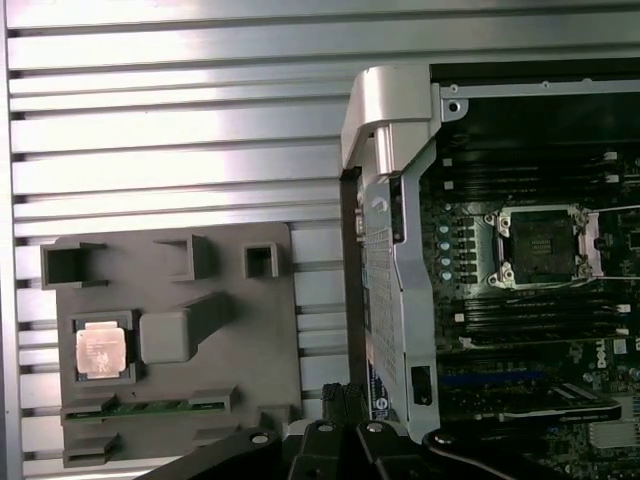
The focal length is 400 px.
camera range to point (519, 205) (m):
0.358
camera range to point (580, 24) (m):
0.384
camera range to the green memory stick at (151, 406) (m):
0.351
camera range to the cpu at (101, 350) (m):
0.346
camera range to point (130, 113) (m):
0.375
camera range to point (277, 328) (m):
0.367
